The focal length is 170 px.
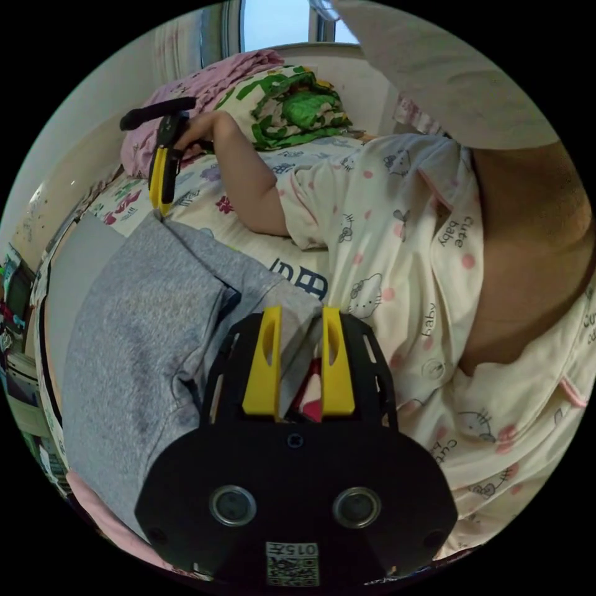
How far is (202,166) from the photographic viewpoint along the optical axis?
1.808 feet

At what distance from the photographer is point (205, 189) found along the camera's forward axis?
46.9cm

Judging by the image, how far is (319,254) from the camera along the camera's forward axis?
359 mm

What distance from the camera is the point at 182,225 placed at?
1.219 feet

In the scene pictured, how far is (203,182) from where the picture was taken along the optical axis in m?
0.489

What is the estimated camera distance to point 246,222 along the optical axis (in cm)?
37.4

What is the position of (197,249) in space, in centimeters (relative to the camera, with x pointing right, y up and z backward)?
(-22.5, 11.9, -33.2)

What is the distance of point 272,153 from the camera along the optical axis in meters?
0.562

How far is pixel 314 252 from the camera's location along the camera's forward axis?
1.187ft

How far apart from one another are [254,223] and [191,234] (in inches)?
6.30

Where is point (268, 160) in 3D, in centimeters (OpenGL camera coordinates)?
(-12.4, 54.9, -52.6)

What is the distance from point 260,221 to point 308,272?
0.159 metres

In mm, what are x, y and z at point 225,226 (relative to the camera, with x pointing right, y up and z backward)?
(-191, 198, -393)

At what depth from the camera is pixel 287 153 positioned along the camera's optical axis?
566 millimetres
